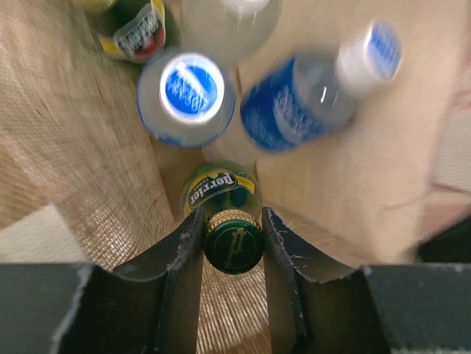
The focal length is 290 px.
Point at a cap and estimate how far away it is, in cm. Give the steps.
Pixel: (234, 243)
Edges: (204, 241), (263, 241)
Apparent span = 263 − 204 = 59 px
Actual span ≈ 2.0 cm
Depth = focal length × actual span / apparent span = 290 × 2.0 / 59 = 9.8 cm
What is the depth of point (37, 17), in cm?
16.3
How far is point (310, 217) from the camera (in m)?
0.246
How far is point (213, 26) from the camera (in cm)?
19.9
